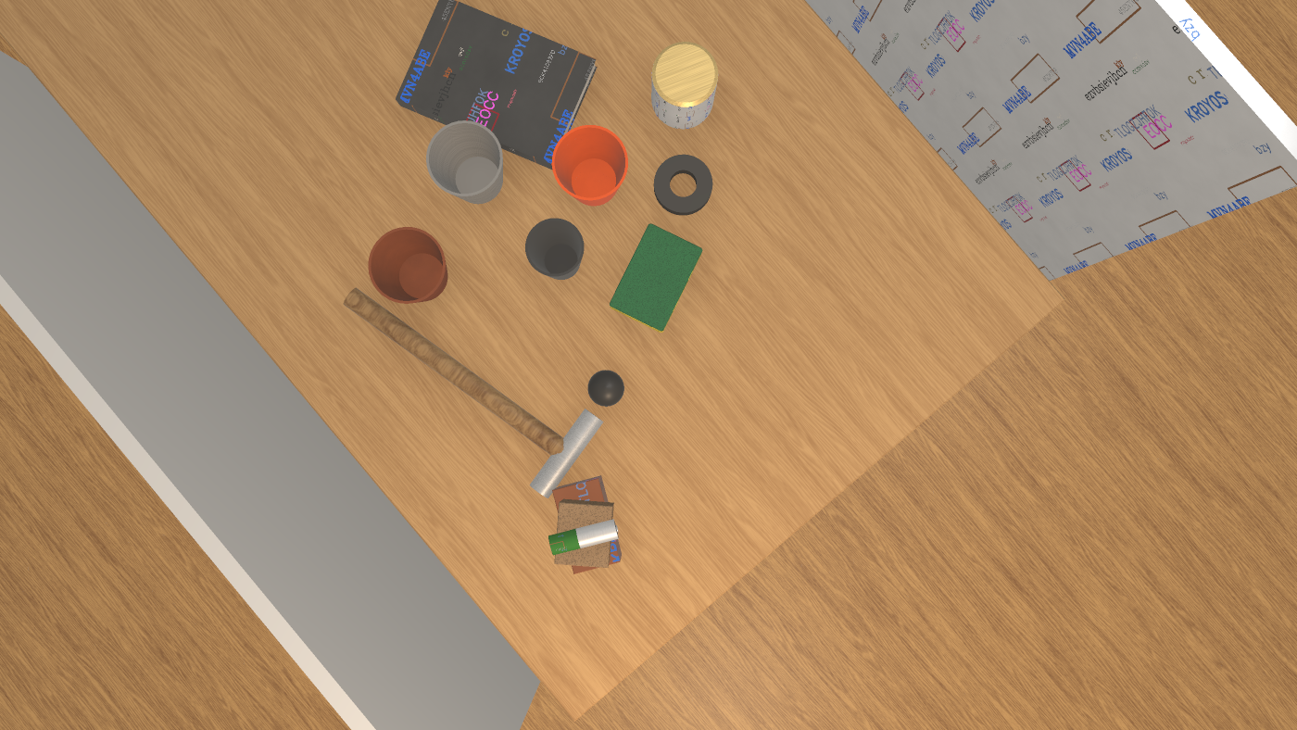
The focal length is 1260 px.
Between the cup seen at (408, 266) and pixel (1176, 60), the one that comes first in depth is pixel (1176, 60).
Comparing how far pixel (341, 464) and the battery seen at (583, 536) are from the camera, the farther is pixel (341, 464).
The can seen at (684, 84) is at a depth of 4.6 ft.
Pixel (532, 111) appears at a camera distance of 4.9 ft.
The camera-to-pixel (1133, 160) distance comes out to 4.5 ft.
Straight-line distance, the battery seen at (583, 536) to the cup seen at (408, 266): 1.4 ft.
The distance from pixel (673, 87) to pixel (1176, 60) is 1.7 ft.
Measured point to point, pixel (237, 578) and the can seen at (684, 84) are 2.4 ft apart.
